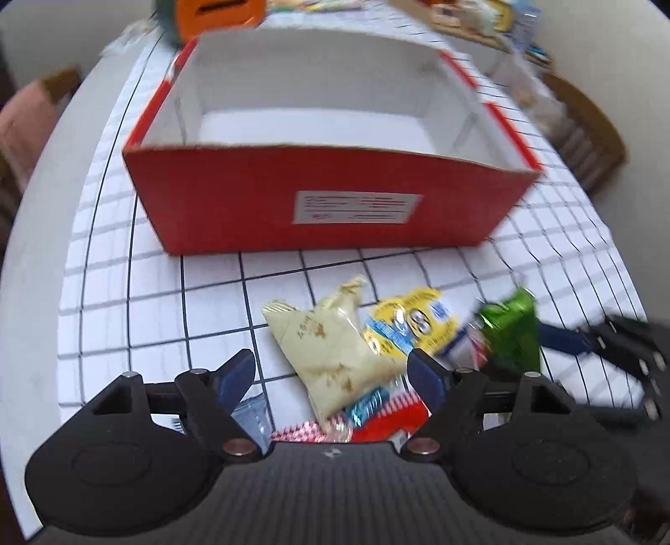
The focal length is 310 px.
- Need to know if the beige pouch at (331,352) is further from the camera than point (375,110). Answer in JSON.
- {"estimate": false}
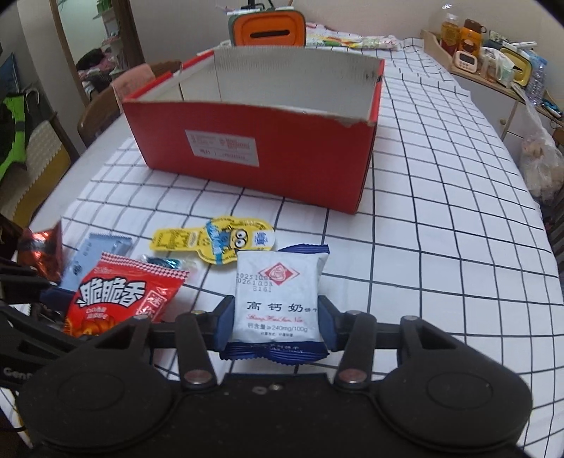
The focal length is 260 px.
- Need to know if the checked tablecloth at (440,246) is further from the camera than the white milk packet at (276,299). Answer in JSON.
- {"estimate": true}
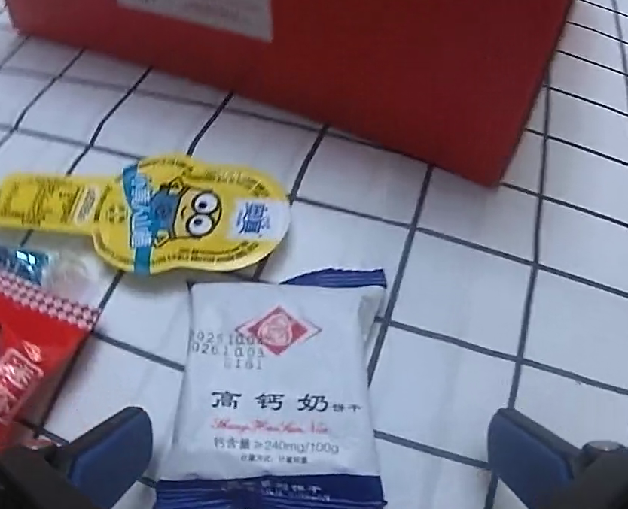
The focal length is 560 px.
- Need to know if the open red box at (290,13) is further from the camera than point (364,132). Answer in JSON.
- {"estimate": false}
